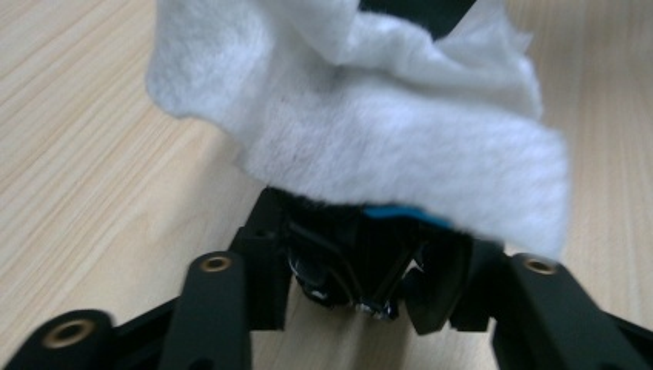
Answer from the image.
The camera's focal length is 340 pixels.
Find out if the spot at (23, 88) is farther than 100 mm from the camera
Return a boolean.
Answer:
true
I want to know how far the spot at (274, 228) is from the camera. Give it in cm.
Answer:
7.5 cm
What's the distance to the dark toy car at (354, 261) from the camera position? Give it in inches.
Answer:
3.1 in
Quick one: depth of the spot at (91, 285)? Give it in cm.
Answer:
11.8 cm
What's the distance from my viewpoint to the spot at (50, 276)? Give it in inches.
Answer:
4.7 in
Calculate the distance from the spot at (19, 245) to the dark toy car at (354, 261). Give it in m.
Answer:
0.131 m
